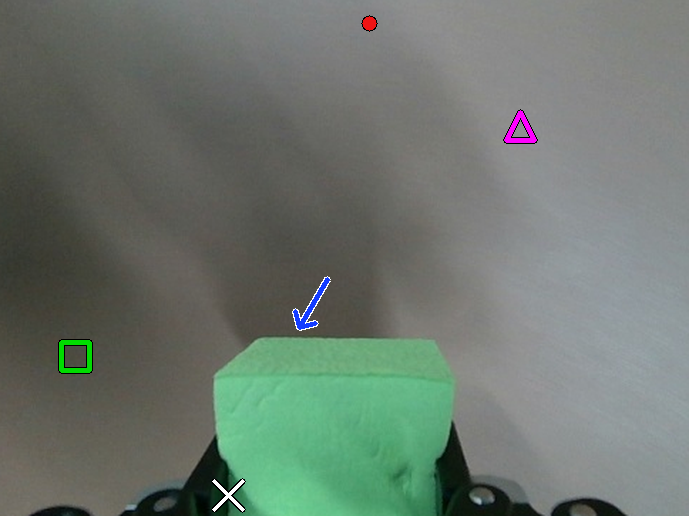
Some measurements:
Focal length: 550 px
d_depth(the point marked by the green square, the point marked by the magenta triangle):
58mm
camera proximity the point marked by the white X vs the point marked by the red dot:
the point marked by the white X
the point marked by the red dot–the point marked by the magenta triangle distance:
81mm
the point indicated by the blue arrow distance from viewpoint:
266mm
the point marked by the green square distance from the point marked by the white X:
190mm
